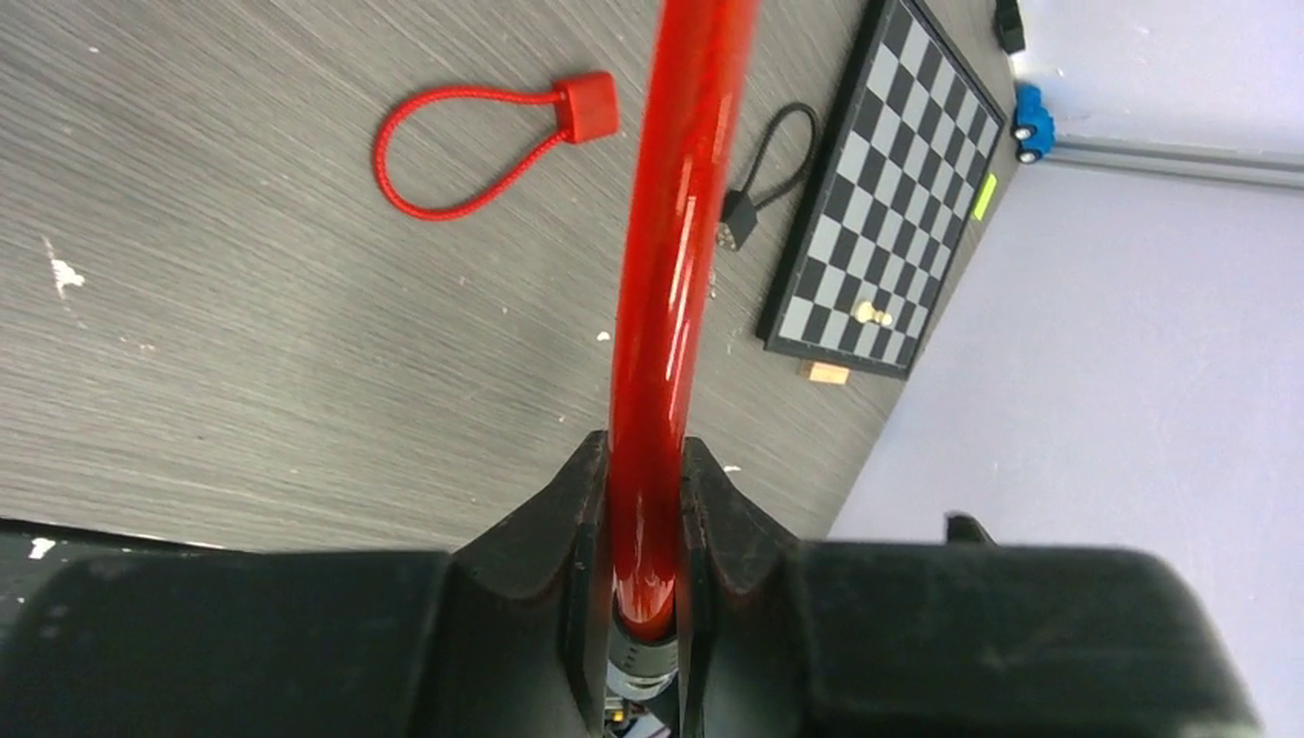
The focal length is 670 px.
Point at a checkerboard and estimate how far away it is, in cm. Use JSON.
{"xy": [917, 123], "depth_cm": 61.1}
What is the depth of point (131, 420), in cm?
28.1
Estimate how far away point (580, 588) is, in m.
0.079
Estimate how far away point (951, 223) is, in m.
0.734
